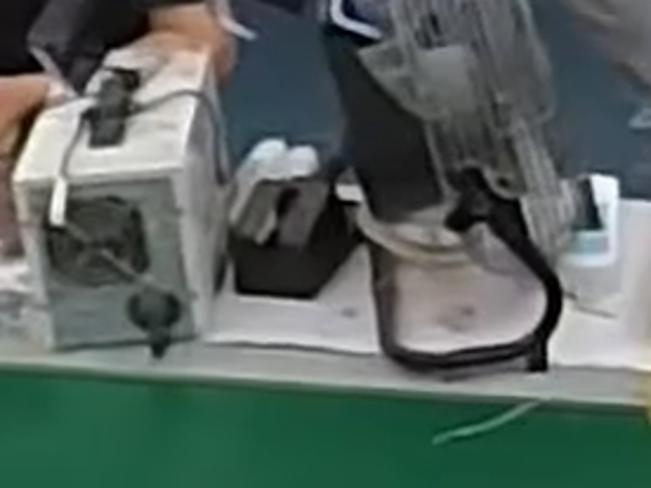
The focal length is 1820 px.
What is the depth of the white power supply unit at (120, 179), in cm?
149.2
